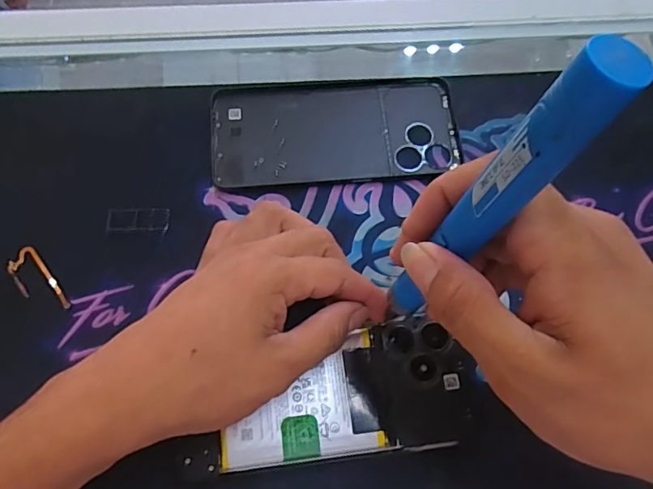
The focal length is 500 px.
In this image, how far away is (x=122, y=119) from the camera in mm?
336

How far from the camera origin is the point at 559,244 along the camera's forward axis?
0.172 meters

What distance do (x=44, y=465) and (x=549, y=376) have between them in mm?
195

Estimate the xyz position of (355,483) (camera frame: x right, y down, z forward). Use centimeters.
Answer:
(1.6, 13.0, 27.4)

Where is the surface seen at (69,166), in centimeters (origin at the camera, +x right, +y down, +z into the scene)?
(-16.6, -5.0, 32.6)

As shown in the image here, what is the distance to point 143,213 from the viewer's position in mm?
320

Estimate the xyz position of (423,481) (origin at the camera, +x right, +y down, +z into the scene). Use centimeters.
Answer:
(5.3, 12.9, 27.5)

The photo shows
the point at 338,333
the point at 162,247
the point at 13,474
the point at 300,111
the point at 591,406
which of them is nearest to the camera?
the point at 591,406

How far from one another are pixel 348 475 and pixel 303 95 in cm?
24.7

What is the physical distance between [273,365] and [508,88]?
0.260 metres

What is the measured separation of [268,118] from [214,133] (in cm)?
3.8

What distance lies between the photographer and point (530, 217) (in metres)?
0.178

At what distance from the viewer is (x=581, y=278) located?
16.7 centimetres

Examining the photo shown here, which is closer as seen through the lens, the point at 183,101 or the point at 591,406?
the point at 591,406

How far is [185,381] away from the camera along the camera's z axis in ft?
0.706

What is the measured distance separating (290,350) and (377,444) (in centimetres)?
8.3

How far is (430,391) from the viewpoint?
0.929ft

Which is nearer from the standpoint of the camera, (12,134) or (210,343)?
(210,343)

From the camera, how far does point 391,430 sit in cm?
27.9

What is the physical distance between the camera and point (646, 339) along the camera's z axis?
0.539ft

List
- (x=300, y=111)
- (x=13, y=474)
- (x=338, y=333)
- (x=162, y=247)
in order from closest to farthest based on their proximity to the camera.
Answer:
(x=13, y=474)
(x=338, y=333)
(x=162, y=247)
(x=300, y=111)

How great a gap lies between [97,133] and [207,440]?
0.208 meters
